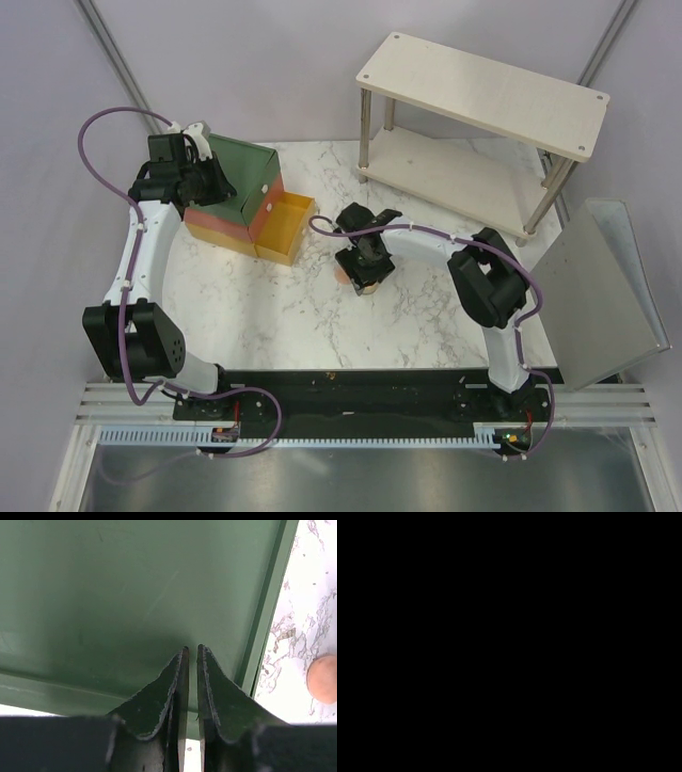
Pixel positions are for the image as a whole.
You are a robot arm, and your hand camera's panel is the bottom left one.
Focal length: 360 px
fingertip-to-discs at (327, 677) distance: 328 mm
the drawer box at (83, 528) side-to-side offset from the fingertips: Left by 41 mm
the drawer box at (83, 528) forward separation from the jaw tips along the approach axis: 30 mm
